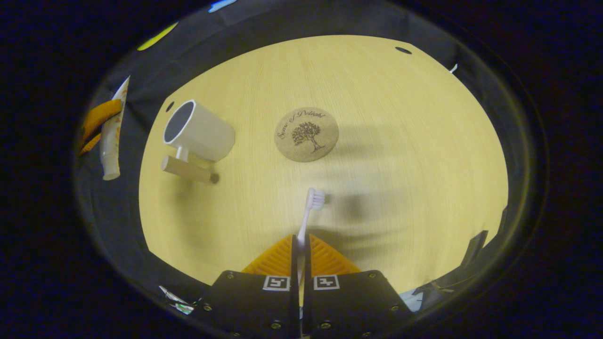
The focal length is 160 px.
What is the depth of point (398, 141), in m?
0.171
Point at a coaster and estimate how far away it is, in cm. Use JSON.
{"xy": [306, 133], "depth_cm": 19.7}
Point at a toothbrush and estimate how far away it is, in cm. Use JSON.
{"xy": [314, 199], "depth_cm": 14.8}
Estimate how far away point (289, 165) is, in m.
0.200
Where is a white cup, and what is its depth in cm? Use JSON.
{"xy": [198, 132], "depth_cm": 15.1}
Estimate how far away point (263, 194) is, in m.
0.201
